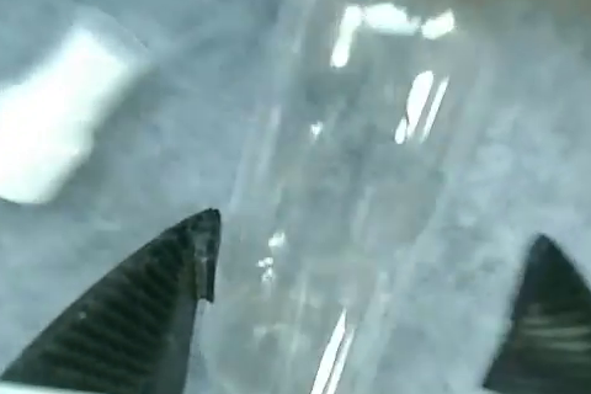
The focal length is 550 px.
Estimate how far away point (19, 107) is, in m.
0.117
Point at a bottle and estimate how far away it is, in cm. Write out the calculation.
Pixel: (369, 112)
Edge pixels: (259, 106), (459, 161)
Apparent span = sqrt((459 - 259)^2 + (161 - 106)^2) = 207 px
Real span ≈ 5.0 cm
Depth = focal length * real span / apparent span = 550 * 5.0 / 207 = 13.3 cm
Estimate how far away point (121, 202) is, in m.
0.142
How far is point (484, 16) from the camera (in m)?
0.119
